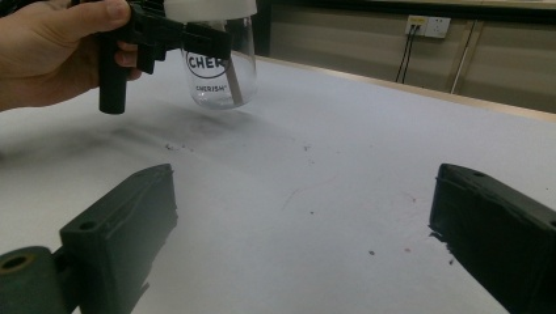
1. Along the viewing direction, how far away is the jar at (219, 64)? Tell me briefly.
It's roughly 25.5 cm from the lens.
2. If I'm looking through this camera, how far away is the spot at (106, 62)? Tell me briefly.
Around 26.2 cm.
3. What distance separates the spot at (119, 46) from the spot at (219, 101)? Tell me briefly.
It comes to 9.9 cm.
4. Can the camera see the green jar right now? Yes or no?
No
